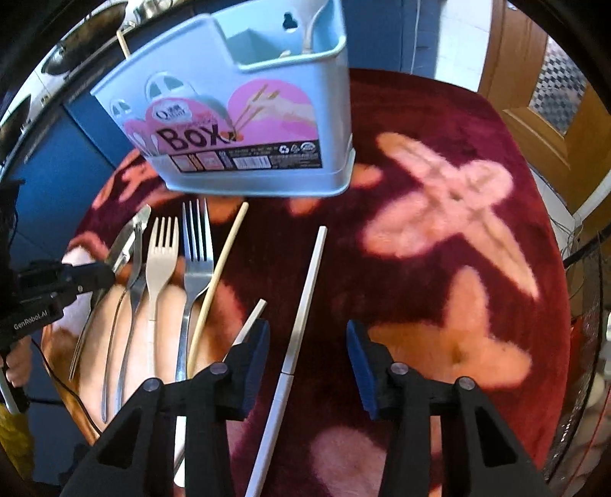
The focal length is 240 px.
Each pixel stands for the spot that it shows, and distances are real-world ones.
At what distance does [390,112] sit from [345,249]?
0.18 metres

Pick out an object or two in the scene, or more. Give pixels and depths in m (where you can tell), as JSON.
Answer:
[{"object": "wooden door", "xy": [550, 96]}, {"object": "blanket-covered worktop", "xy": [439, 268], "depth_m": 0.125}]

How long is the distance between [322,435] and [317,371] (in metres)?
0.04

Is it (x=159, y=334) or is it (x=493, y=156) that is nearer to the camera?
(x=159, y=334)

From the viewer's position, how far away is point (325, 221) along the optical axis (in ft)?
0.50

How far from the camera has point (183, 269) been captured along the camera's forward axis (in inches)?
5.94

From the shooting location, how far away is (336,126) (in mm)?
116

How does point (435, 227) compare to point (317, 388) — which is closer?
point (317, 388)

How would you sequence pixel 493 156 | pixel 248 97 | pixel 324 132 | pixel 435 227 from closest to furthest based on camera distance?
pixel 248 97, pixel 324 132, pixel 435 227, pixel 493 156

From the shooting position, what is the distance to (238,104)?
0.334ft

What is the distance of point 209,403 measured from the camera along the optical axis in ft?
0.20

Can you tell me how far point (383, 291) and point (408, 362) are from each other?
42 mm

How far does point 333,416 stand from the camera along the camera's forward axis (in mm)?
101

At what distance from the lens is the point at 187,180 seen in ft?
0.59

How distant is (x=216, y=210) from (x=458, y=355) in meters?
0.19

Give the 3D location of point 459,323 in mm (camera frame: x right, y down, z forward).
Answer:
(85, 32, 108)

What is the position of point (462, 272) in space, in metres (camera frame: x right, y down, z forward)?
(0.096, 0.004, 0.121)

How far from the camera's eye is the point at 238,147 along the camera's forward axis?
0.13 metres
